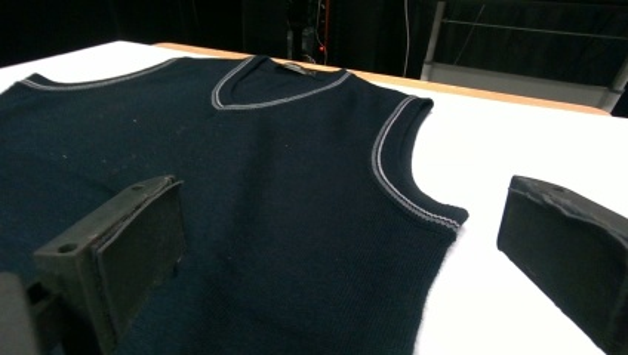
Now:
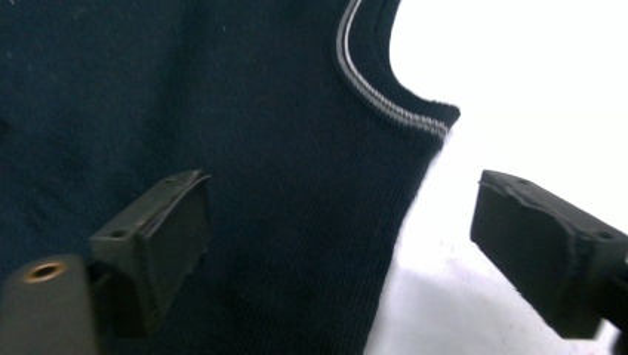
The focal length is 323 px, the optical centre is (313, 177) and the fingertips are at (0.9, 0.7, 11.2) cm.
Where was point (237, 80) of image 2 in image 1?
[297, 181]
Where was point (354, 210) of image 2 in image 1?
[390, 281]
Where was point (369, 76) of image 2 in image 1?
[397, 184]
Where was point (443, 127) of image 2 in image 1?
[456, 224]
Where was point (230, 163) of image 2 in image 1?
[296, 241]
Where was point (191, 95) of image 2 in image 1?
[265, 191]
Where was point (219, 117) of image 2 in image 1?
[284, 206]
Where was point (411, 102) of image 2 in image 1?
[430, 205]
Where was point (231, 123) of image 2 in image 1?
[295, 213]
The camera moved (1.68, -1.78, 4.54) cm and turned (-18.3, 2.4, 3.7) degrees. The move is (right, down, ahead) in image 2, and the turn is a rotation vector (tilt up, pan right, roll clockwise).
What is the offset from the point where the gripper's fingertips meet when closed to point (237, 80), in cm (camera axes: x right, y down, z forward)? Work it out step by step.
Match in image 1: (297, 181)
Lens distortion: small
Without the rotation = (297, 181) rotated by (18.3, -2.4, -3.7) degrees = (279, 76)
Parallax in x = 279 - 237 = 42 px
Pixels from centre = 279 - 313 = -34 px
Depth = (focal length * move right - pixels from centre * move ahead) / parallax = (323 * 1.68 - (-34) * 4.54) / 42 = (542.64 - (-154.36)) / 42 = 697 / 42 = 16.6 cm
Right of the camera = (x - centre x) * depth / focal length = (237 - 313) * 16.6 / 323 = -3.9 cm
Down from the camera = (y - centre y) * depth / focal length = (80 - 177) * 16.6 / 323 = -5.0 cm
From the fingertips = (right, down, depth) - fingertips = (-3.9, -5.0, 16.6) - (0.9, 0.7, 11.2) = (-4.8, -5.7, 5.4) cm
Between the fingers? no
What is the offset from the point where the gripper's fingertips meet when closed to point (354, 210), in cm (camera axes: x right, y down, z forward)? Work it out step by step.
Match in image 1: (390, 281)
Lens distortion: small
Without the rotation = (390, 281) rotated by (18.3, -2.4, -3.7) degrees = (376, 170)
Parallax in y = 170 - 210 = -40 px
Pixels from centre = 170 - 177 = -7 px
Depth = (focal length * move down - pixels from centre * move ahead) / parallax = (323 * (-1.78) - (-7) * 4.54) / (-40) = (-574.94 - (-31.78)) / (-40) = -543.16 / (-40) = 13.6 cm
Right of the camera = (x - centre x) * depth / focal length = (354 - 313) * 13.6 / 323 = 1.7 cm
Down from the camera = (y - centre y) * depth / focal length = (210 - 177) * 13.6 / 323 = 1.4 cm
From the fingertips = (right, down, depth) - fingertips = (1.7, 1.4, 13.6) - (0.9, 0.7, 11.2) = (0.8, 0.7, 2.4) cm
Between the fingers? no
